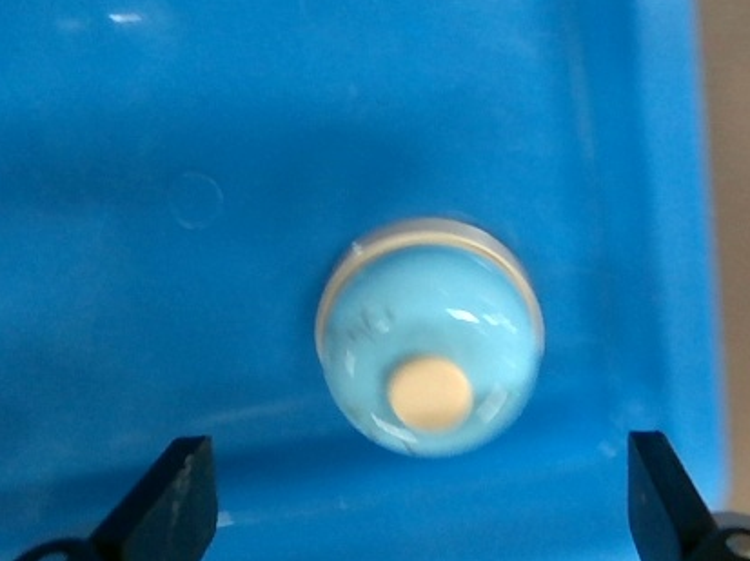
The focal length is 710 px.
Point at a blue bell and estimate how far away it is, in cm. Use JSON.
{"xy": [429, 334], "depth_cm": 17.9}
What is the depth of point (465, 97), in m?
0.200
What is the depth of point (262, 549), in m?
0.220
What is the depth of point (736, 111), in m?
0.209
